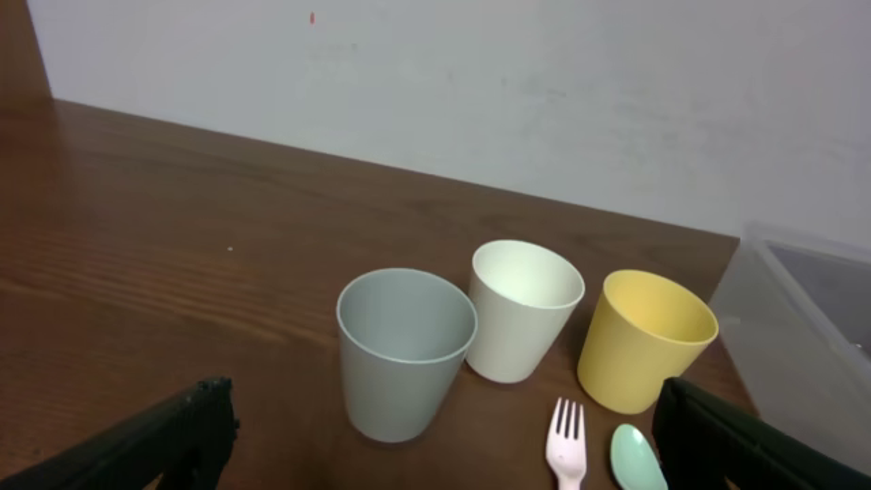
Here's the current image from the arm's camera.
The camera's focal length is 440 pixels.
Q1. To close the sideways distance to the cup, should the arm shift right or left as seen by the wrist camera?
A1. right

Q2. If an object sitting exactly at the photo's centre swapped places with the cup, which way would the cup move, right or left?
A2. left

